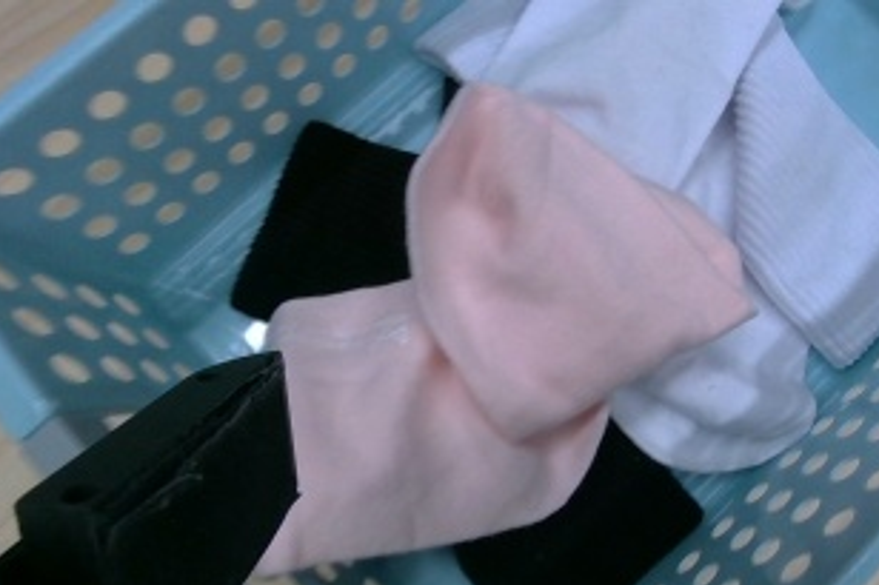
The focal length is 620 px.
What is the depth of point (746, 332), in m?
0.213
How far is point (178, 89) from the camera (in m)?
0.166
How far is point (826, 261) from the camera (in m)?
0.209
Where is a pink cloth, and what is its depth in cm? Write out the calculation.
Position in the image: (575, 269)
Edges: (470, 86), (633, 377)
Size in the image = √((633 − 470)² + (377 − 86)²) = 334 px
Physical size ≈ 9.2 cm
Depth = focal length × physical size / size in the image = 620 × 9.2 / 334 = 17.1 cm
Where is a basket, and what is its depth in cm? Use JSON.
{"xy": [101, 181], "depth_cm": 17.0}
